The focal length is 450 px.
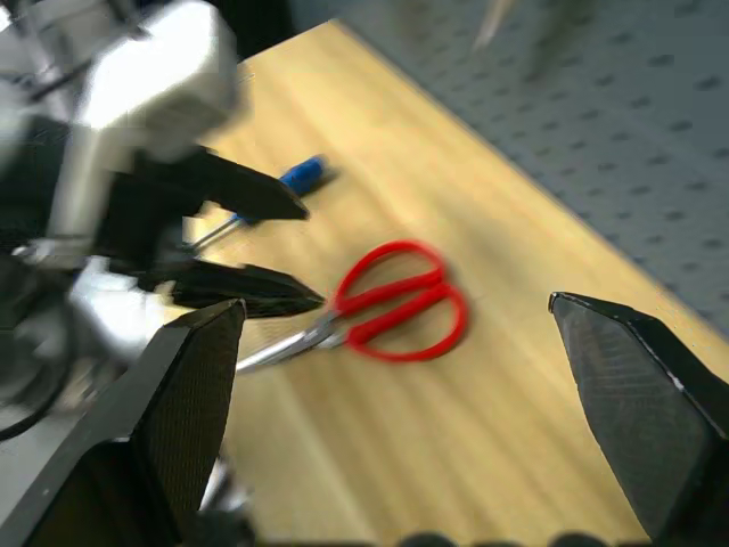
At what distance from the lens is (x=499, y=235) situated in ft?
1.135

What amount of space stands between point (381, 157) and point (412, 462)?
0.862 feet

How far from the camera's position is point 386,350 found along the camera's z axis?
12.10 inches

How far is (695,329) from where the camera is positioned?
28.4 centimetres

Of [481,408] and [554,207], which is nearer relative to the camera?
[481,408]

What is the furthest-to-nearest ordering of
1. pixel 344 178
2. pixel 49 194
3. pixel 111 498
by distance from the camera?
pixel 344 178, pixel 49 194, pixel 111 498

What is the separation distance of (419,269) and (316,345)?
0.310 ft

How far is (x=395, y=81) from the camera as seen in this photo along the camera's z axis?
461mm

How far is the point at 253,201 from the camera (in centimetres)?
22.9

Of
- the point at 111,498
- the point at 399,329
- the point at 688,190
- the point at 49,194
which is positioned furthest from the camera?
the point at 399,329

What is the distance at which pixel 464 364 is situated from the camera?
29.5cm

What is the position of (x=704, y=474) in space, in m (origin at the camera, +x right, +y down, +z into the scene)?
(0.047, 0.028, 0.061)

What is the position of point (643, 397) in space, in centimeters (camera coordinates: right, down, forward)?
(4.6, 2.0, 7.2)

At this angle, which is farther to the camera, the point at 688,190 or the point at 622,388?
the point at 688,190

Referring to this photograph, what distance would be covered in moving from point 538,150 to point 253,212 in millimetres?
222

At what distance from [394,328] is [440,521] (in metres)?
0.121

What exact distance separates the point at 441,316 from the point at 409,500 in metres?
0.120

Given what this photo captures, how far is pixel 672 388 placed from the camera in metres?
0.066

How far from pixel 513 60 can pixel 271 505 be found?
1.084 feet

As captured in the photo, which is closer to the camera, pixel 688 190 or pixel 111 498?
pixel 111 498

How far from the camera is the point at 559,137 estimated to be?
0.310 metres

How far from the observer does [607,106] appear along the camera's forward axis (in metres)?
0.264

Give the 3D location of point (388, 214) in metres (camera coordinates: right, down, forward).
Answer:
(0.025, -0.048, 0.374)
